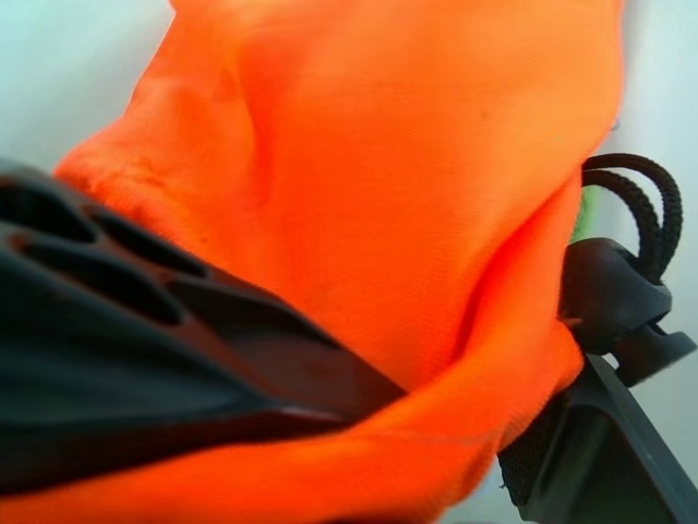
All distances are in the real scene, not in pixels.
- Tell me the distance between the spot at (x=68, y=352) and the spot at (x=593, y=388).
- About 0.087m.
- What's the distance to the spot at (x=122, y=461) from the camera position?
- About 0.054m.
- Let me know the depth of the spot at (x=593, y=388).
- About 0.081m.
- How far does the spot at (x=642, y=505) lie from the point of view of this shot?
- About 0.071m.
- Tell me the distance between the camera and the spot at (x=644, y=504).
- About 0.071m.
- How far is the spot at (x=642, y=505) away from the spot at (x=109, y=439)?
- About 0.083m.
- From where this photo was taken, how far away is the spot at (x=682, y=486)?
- About 0.069m.
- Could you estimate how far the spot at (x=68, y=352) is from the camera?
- About 0.054m.
